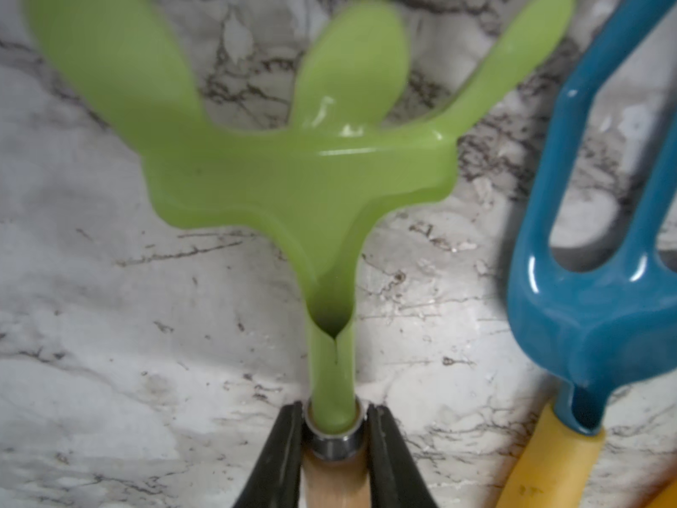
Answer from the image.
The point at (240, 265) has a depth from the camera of 8.8 centimetres.
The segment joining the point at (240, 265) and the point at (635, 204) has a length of 11.8 centimetres.
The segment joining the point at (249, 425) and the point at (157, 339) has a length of 5.0 centimetres.
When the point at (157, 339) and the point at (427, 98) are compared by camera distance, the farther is the point at (157, 339).
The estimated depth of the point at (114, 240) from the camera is 8.4 centimetres.
